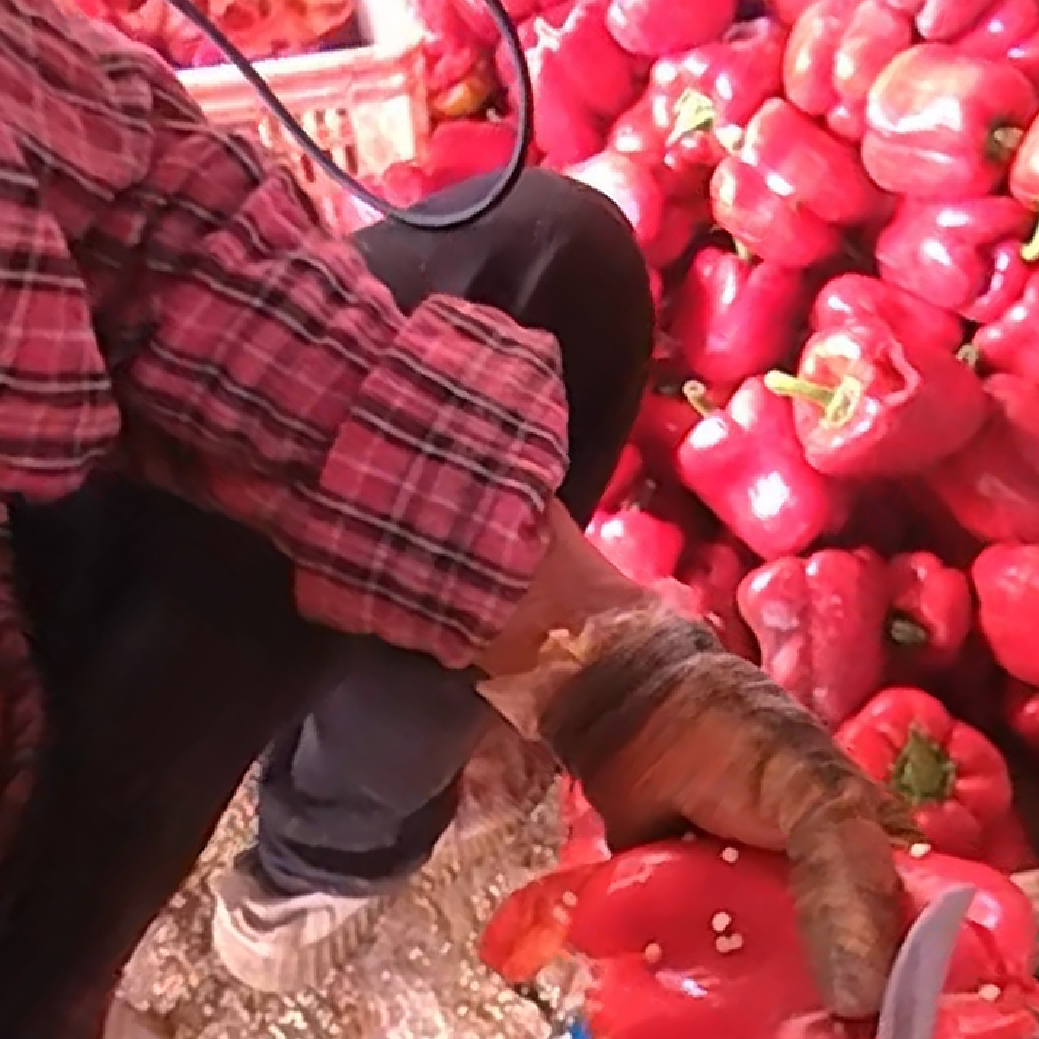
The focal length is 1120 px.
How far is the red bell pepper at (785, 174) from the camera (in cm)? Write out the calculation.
Endpoints: (747, 123), (873, 216)
Real size ≈ 11.0 cm
Apparent size = √((873 - 747)² + (216 - 123)²) = 157 px
Depth = focal length × real size / apparent size = 1120 × 11.0 / 157 = 78.5 cm
